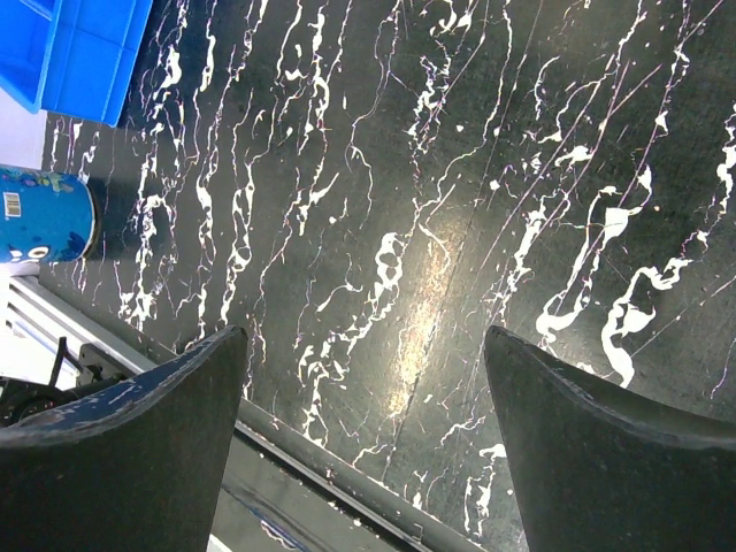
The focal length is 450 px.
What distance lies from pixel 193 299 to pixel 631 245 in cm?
39.9

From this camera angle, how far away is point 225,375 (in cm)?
12.6

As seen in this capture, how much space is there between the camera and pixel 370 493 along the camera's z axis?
1.272 ft

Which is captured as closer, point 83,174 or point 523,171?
point 523,171

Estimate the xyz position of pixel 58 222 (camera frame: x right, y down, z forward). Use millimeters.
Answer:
(-358, -67, 507)

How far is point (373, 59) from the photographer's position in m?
0.349

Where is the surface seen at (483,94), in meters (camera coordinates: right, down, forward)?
(0.077, -0.129, 0.310)

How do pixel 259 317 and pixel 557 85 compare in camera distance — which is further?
pixel 259 317

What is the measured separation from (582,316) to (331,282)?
19.5 centimetres

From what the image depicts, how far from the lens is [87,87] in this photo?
0.459m

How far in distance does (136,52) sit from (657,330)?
21.58 inches

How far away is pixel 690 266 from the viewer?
25.9cm

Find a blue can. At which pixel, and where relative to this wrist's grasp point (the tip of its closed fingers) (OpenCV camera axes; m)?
(40,220), offset (-0.364, -0.086, 0.342)

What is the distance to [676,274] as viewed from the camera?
263mm

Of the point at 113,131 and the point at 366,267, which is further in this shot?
the point at 113,131

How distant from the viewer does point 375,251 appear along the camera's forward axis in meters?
0.360

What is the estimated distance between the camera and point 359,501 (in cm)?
39.7

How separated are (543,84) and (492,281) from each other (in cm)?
13.3
